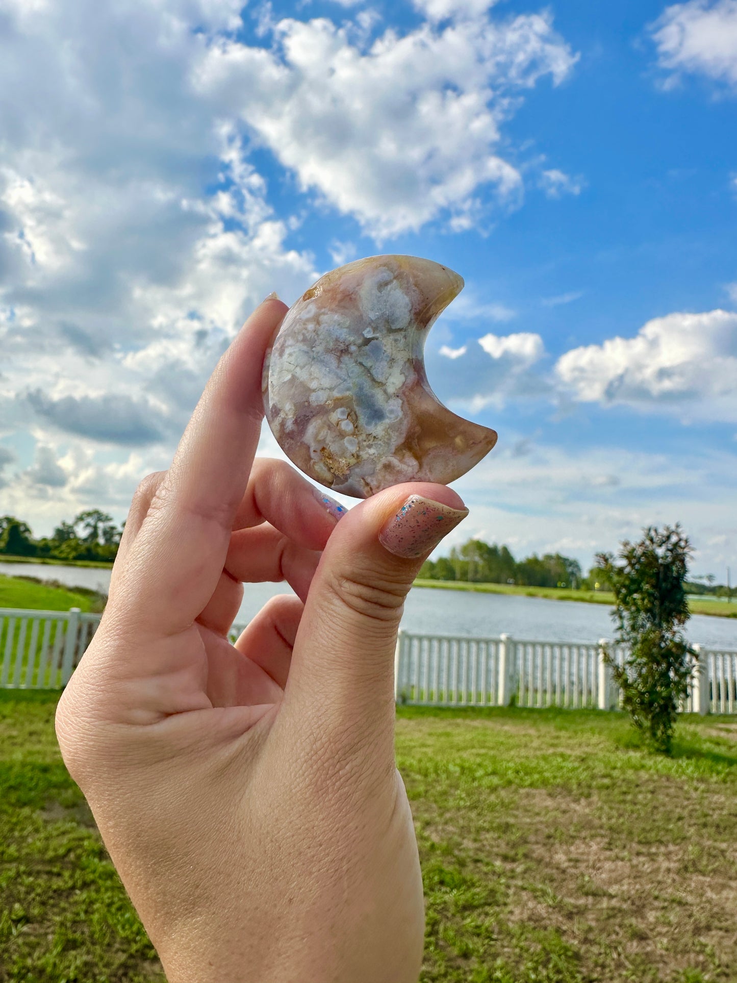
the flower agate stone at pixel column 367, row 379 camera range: 16.5 cm.
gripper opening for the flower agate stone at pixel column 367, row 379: 4.7 cm.
